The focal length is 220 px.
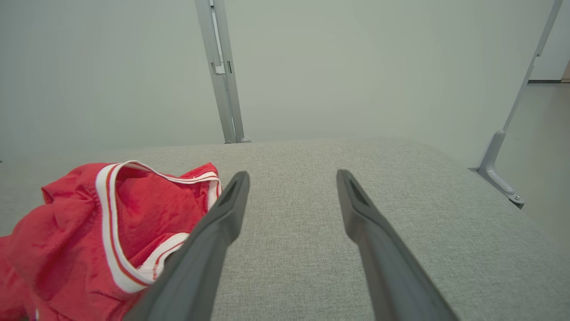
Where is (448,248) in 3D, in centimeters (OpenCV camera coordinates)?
(17.5, 9.4, 22.7)

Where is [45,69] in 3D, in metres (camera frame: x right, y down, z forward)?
(-0.780, -0.296, 0.670)

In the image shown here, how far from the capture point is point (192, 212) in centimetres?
23.4

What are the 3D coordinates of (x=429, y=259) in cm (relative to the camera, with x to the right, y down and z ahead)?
(14.8, 10.1, 21.7)

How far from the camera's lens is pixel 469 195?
0.30 m

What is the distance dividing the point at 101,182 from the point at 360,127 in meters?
0.76

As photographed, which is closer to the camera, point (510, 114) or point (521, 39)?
point (521, 39)

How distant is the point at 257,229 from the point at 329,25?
0.63 m

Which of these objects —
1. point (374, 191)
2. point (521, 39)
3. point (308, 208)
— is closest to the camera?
point (308, 208)

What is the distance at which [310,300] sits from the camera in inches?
7.44

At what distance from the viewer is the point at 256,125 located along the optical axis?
79.3 cm

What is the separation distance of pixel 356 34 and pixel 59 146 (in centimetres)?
114.1

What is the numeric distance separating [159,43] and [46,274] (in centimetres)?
68.7

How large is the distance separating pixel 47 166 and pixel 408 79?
0.97 metres

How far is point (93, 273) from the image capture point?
15.8cm

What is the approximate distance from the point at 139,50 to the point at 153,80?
0.302ft

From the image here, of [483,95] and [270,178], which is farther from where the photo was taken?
[483,95]

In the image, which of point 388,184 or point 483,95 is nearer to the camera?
point 388,184

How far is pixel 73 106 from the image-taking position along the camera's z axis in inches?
28.85

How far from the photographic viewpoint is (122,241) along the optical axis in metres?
0.18

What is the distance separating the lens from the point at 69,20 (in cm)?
60.5

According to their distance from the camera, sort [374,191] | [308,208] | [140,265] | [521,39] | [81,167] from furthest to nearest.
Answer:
[521,39], [374,191], [308,208], [81,167], [140,265]

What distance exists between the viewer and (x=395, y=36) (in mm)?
647
